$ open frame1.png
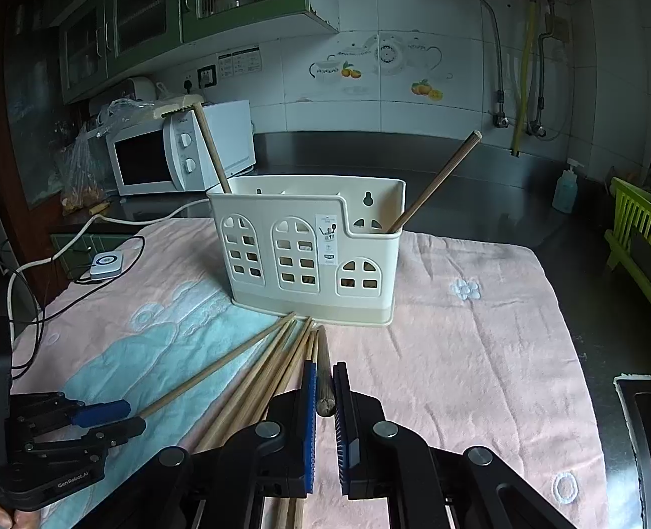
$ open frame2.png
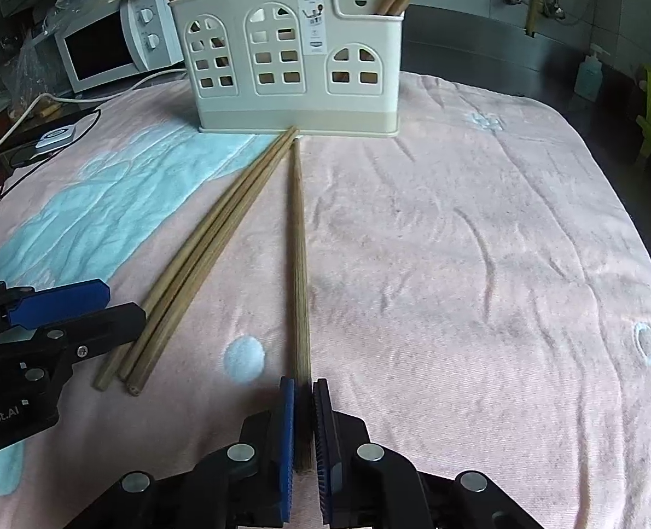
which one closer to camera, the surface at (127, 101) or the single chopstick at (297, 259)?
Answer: The single chopstick at (297, 259)
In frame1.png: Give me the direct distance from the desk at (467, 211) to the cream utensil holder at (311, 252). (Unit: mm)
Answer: Approx. 509 mm
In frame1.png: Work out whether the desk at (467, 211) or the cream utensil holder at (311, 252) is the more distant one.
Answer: The desk
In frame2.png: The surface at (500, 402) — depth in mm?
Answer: Approx. 118 mm
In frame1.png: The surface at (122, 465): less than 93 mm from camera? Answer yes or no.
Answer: No
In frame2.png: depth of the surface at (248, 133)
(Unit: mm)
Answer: Approx. 291 mm
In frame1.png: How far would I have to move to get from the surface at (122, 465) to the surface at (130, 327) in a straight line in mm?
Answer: Approx. 195 mm
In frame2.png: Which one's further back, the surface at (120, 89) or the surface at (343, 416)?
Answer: The surface at (120, 89)
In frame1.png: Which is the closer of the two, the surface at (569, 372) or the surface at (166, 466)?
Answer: The surface at (166, 466)
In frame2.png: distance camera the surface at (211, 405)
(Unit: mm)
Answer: Approx. 122 mm
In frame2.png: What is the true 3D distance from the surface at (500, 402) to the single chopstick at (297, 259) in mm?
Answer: Approx. 119 mm
